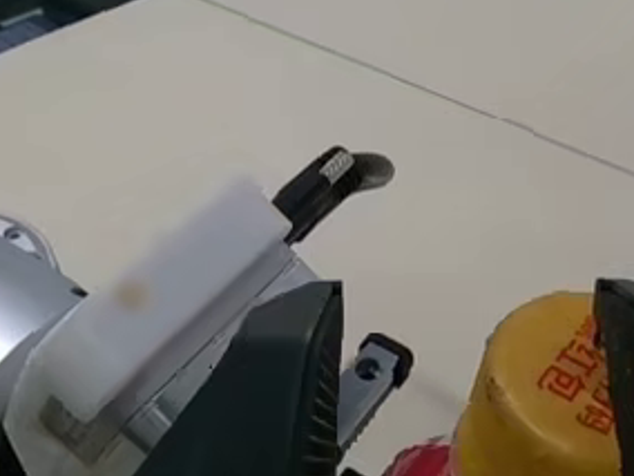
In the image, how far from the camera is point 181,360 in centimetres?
13.7

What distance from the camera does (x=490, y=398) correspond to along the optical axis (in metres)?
0.099

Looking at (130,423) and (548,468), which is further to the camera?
(130,423)

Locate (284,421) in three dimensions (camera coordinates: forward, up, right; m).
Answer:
(0.068, -0.014, -0.002)

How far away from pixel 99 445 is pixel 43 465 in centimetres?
1.9

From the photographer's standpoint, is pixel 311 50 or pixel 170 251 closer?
pixel 170 251

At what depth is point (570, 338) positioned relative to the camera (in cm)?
10.1

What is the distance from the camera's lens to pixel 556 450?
9.1 cm

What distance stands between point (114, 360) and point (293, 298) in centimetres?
5.3

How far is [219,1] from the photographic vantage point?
66.1 cm

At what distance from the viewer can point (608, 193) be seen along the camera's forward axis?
38.5 centimetres

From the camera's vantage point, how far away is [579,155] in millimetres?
412

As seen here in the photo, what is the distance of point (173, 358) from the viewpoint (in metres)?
0.136

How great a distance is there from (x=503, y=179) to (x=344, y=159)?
0.231 meters

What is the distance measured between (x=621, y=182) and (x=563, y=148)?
40mm

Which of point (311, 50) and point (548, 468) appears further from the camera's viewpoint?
point (311, 50)

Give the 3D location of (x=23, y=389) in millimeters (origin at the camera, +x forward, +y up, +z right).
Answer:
(141, -24, -46)

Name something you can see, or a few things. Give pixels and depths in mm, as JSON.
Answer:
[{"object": "yellow cap", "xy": [561, 416], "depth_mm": 93}]
